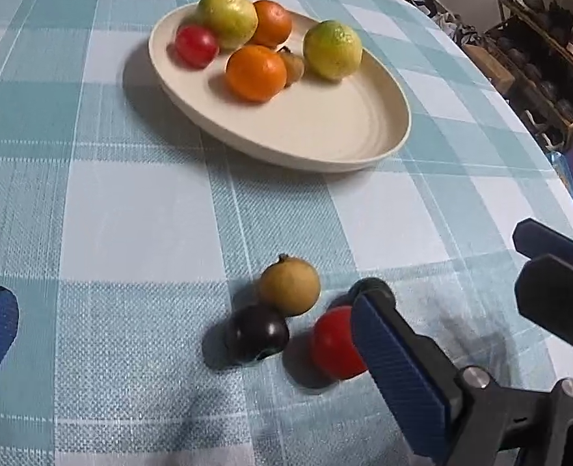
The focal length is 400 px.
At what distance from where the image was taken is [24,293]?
0.145 meters

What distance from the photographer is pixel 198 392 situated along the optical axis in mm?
154

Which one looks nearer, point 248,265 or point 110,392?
point 110,392

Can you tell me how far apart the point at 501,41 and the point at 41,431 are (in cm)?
203.1

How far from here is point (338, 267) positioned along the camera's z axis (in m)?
0.216

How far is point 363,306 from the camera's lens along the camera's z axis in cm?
11.9

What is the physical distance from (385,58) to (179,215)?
312 millimetres

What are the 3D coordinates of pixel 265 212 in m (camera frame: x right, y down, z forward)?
(-0.012, -0.011, 0.220)

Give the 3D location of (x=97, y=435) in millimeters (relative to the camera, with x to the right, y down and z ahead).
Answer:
(-66, 81, 128)

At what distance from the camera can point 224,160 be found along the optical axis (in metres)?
0.230

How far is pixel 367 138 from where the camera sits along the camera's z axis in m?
0.285

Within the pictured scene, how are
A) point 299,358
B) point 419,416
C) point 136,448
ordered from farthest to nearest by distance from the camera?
point 299,358
point 136,448
point 419,416

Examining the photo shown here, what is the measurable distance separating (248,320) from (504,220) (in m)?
0.251

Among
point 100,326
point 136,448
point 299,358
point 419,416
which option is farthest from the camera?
point 299,358

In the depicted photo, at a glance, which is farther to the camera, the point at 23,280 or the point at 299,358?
the point at 299,358

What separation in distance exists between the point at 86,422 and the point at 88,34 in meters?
0.280

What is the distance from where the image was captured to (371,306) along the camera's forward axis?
0.114 m

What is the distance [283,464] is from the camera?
5.87 inches

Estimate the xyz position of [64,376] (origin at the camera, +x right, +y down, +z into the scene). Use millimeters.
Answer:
(-83, 61, 135)

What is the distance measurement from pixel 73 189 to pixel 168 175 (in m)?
0.052

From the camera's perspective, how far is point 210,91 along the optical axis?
0.257 metres

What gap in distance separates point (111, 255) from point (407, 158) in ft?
0.740

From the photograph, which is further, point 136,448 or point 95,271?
point 95,271
